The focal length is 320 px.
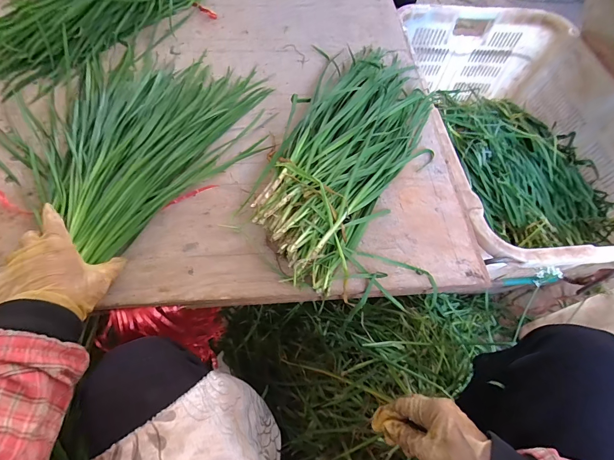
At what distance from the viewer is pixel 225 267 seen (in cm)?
39.6

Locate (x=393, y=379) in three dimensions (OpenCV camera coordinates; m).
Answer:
(0.134, 0.232, 0.498)

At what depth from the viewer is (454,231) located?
1.459 ft

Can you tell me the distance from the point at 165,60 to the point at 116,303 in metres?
0.430

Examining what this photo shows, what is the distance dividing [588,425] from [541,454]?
91mm

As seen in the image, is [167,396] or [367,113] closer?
[167,396]

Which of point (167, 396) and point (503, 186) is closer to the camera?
point (167, 396)

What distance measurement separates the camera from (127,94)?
19.71 inches

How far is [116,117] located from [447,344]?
72.3 centimetres

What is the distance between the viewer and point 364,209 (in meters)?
0.438

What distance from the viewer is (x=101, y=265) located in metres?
0.352

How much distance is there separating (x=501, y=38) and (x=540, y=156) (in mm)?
349

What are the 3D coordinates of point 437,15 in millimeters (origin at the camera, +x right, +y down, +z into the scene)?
(316, -520, 779)

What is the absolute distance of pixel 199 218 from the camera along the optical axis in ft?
1.404

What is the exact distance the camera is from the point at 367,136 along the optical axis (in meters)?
0.464

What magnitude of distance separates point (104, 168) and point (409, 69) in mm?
527

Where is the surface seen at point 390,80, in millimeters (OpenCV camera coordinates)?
(147, -261, 561)

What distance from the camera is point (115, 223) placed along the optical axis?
0.378 metres

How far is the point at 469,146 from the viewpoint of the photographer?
75.5cm

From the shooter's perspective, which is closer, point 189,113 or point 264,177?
point 264,177

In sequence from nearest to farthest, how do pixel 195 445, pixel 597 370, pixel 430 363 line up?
pixel 195 445
pixel 597 370
pixel 430 363

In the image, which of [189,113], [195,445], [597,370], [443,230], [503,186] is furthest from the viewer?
[503,186]

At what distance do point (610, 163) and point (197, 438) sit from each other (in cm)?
93.5
